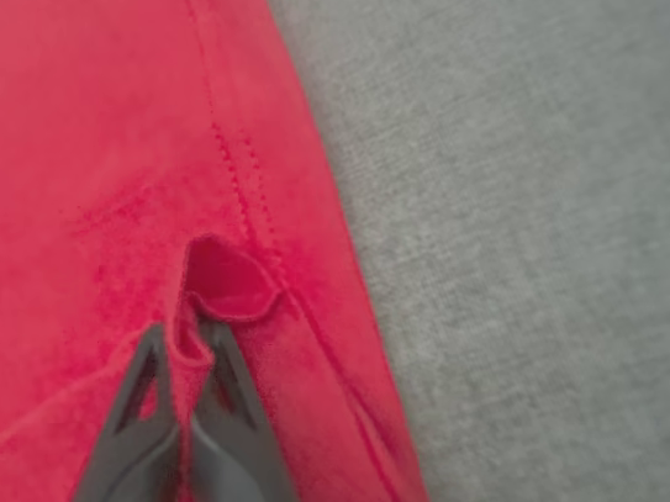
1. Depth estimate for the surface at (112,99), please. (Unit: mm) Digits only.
124
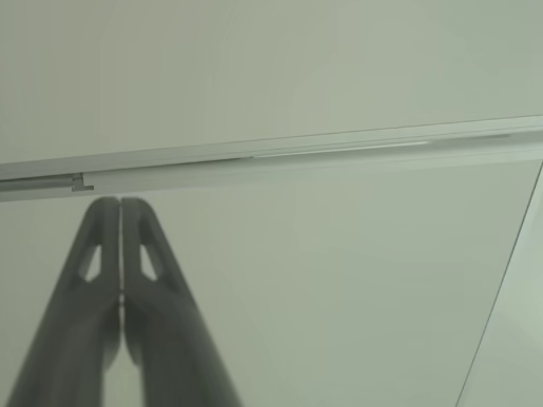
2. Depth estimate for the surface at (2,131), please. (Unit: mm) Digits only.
646
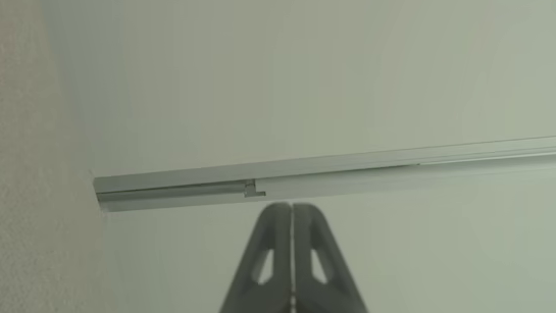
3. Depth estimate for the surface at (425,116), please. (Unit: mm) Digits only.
695
